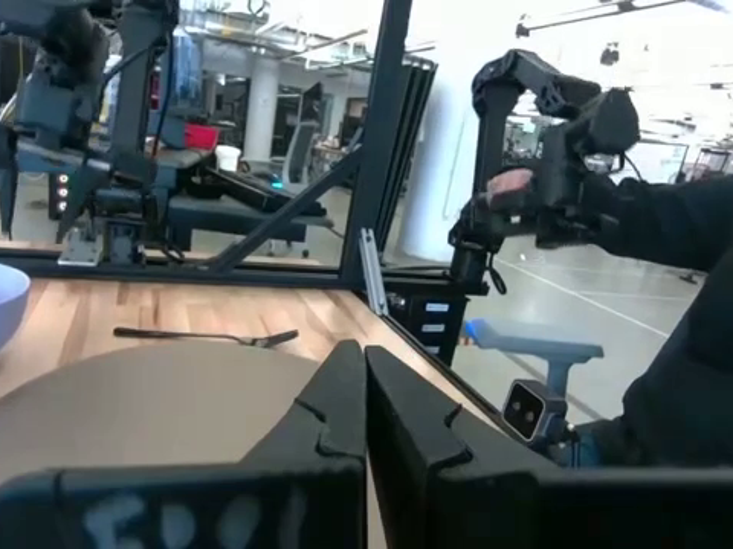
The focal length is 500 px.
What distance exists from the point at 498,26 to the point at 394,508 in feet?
13.880

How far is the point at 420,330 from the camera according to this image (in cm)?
97.0

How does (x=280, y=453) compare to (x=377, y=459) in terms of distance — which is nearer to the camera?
(x=280, y=453)

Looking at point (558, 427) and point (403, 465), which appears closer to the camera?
point (403, 465)

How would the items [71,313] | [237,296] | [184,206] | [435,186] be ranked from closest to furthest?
1. [71,313]
2. [237,296]
3. [184,206]
4. [435,186]

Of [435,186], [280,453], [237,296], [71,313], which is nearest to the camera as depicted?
[280,453]

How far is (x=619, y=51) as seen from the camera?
421.7 cm

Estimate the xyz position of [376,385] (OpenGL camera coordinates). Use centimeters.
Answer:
(0.1, -1.9, -8.5)

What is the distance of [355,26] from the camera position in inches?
143.61

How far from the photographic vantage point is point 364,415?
7.3 centimetres

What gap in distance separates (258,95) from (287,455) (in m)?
3.977

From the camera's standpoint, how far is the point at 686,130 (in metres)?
4.207

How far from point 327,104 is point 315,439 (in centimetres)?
387.8

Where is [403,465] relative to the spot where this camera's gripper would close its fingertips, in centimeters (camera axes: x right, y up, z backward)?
(0.5, -0.8, 3.7)

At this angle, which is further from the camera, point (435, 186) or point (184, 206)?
point (435, 186)

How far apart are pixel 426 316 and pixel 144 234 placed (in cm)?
53.9

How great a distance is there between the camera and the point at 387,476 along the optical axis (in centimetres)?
8.1

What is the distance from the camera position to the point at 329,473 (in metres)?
0.036

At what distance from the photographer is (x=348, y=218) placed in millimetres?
791

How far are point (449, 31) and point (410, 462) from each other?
13.157ft

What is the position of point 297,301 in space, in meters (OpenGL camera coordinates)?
(-0.091, -0.035, -0.634)

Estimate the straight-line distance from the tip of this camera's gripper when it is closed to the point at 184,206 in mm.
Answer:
812

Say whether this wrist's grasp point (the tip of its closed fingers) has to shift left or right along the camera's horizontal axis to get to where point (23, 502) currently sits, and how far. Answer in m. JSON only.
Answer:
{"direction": "left", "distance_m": 0.025}

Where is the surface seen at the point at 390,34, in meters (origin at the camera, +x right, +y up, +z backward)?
(0.032, 0.340, -0.705)

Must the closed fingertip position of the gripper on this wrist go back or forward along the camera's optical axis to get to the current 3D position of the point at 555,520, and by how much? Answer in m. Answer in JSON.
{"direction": "back", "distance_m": 0.072}

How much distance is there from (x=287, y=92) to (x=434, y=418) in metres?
3.989

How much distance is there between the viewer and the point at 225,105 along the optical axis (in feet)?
11.715
